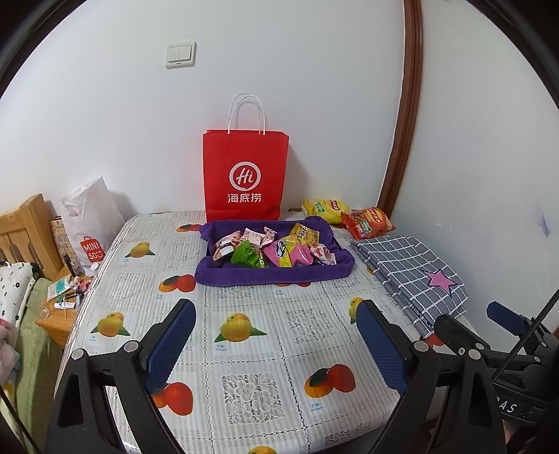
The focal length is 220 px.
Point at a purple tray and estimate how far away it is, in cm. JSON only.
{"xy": [216, 273], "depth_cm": 41.3}
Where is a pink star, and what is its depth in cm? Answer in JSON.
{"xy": [437, 278], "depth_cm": 45.6}
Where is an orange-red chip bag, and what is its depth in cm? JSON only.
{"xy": [369, 222], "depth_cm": 64.4}
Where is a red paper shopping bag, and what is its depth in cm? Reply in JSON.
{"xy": [243, 163], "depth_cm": 53.8}
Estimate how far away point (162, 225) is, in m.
0.601
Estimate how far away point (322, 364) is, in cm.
29.6
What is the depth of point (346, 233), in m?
0.665
